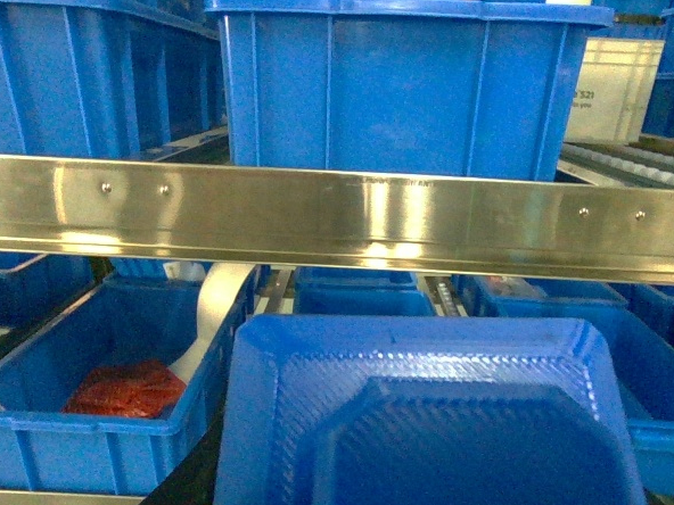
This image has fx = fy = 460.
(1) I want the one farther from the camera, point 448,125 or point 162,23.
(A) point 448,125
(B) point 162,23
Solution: B
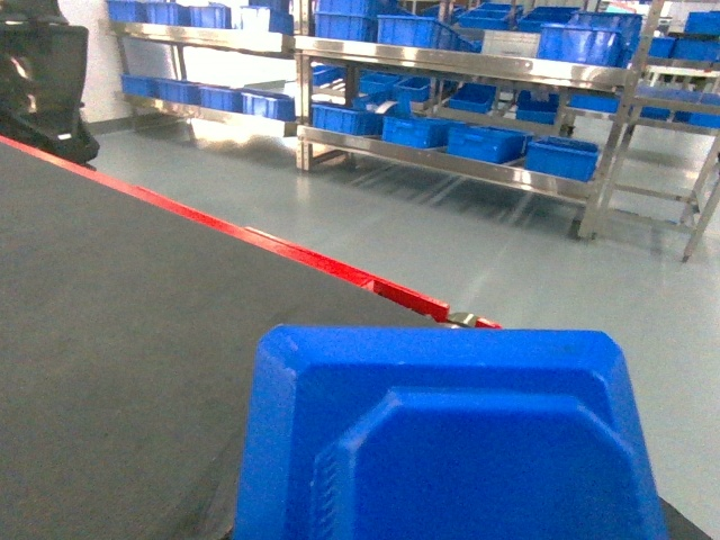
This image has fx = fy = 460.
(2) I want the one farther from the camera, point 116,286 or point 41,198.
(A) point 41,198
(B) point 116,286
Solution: A
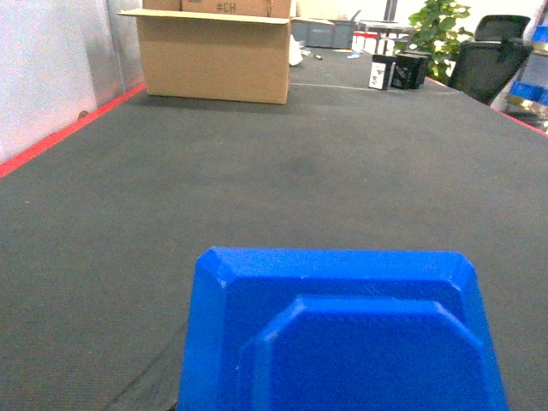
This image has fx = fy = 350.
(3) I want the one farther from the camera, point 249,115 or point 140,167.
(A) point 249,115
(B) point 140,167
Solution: A
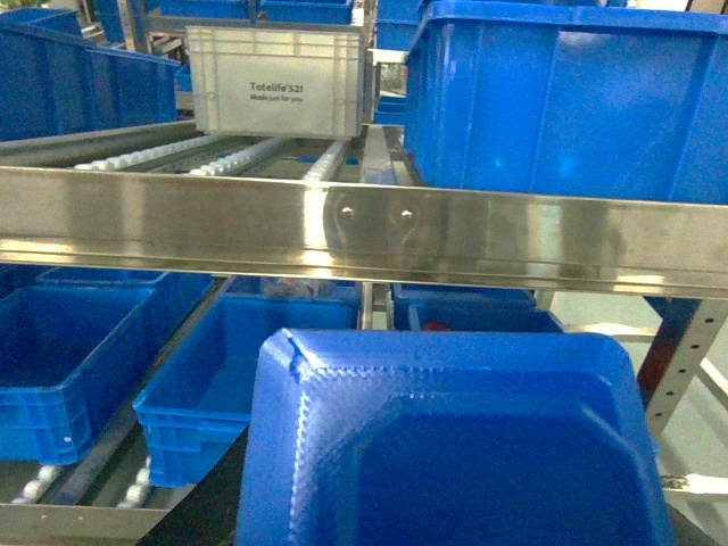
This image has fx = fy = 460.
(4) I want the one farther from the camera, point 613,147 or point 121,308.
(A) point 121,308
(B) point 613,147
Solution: A
